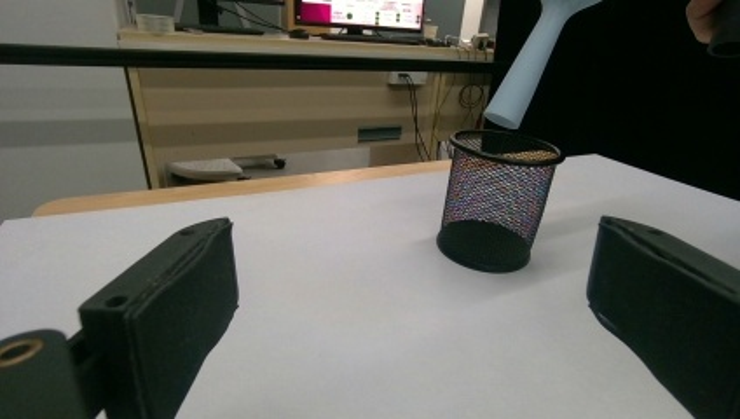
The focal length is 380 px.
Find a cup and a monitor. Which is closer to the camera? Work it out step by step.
Cup: at (505, 161), depth ≈ 26.8 cm
Monitor: at (404, 18), depth ≈ 174.9 cm
Depths: 26.8 < 174.9
Closer to the camera: cup
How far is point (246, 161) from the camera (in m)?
2.224
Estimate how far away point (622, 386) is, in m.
0.214
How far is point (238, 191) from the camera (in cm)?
47.3
